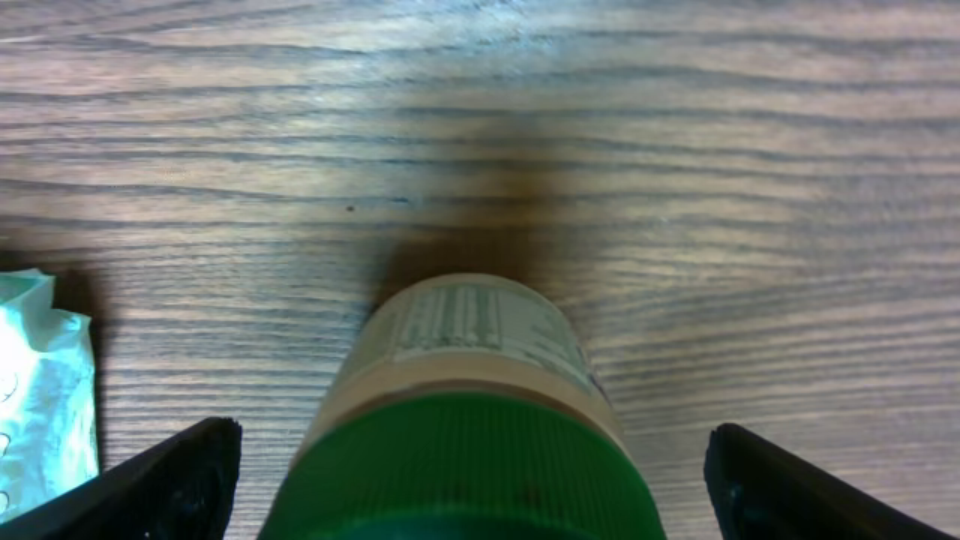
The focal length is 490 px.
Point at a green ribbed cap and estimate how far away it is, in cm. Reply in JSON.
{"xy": [455, 465], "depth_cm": 6.1}
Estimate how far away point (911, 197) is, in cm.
12.7
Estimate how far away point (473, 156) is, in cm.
12.4
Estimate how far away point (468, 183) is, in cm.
12.6
